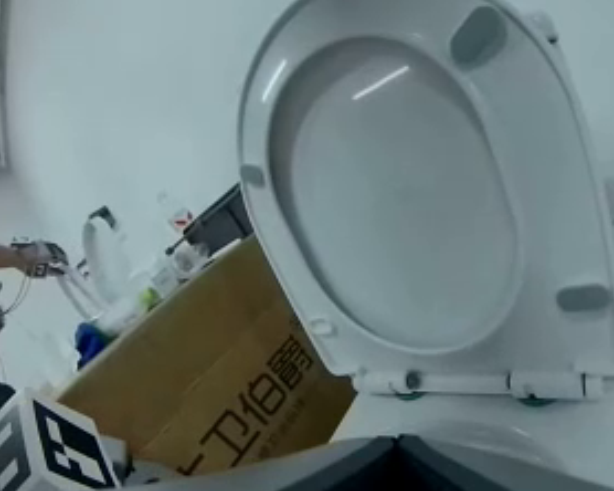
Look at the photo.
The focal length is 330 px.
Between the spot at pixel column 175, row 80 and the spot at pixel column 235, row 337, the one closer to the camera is the spot at pixel column 235, row 337.
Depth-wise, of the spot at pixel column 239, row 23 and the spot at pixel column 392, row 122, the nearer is the spot at pixel column 392, row 122.
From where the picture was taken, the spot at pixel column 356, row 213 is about 13 inches away.
